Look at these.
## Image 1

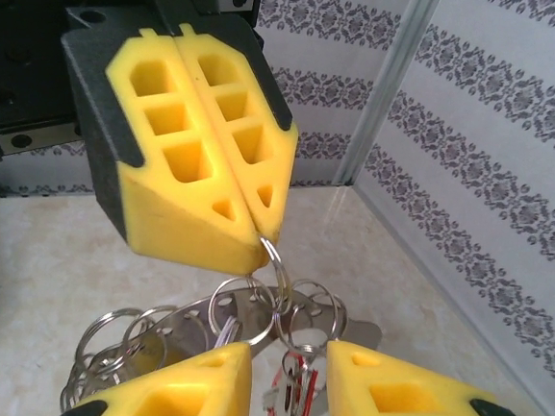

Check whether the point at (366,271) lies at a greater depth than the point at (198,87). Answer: yes
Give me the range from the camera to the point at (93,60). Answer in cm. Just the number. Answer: 9.1
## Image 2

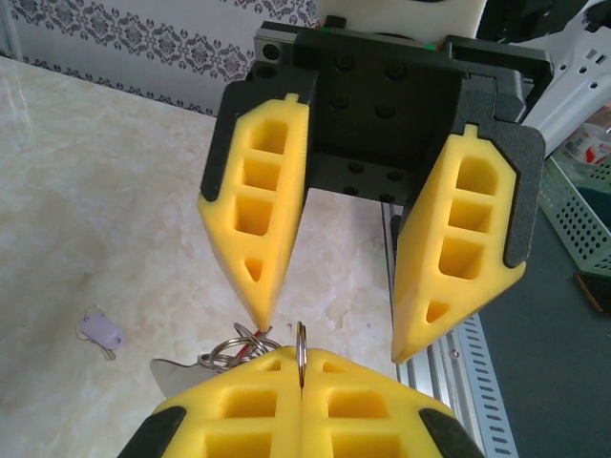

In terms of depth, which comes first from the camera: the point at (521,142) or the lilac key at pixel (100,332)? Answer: point at (521,142)
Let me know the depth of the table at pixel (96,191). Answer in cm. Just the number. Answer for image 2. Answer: 49.0
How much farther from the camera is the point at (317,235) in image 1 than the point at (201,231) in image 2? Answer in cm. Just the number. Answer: 24.4
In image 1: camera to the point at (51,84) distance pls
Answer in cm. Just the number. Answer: 11.8
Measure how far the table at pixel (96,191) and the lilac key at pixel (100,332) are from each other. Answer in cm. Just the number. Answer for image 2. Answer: 20.9
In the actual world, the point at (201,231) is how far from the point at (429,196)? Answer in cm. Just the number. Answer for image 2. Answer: 41.4
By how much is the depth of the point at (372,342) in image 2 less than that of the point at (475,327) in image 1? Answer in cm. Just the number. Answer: 20.9
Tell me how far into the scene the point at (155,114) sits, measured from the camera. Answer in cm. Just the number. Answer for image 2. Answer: 64.0
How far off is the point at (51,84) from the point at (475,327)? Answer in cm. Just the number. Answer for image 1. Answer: 72.5
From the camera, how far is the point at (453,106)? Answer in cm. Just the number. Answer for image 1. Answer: 69.8
